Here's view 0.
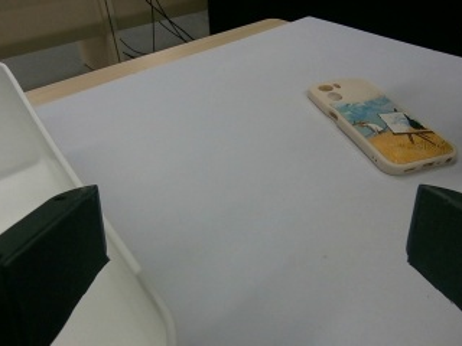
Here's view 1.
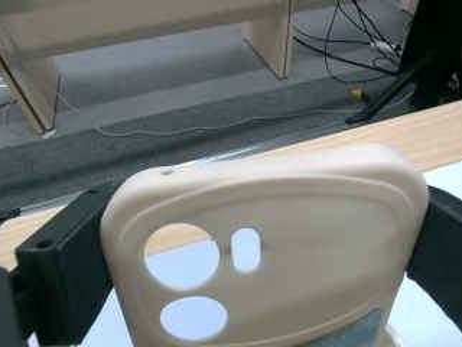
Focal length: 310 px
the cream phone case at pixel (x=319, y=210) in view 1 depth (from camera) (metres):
0.076
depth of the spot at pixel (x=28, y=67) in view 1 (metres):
1.375
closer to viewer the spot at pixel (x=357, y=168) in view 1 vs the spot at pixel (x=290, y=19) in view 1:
spot at pixel (x=357, y=168) in view 1
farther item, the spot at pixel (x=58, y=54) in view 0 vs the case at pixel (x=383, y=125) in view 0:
spot at pixel (x=58, y=54) in view 0
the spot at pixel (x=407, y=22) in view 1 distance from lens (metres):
2.011
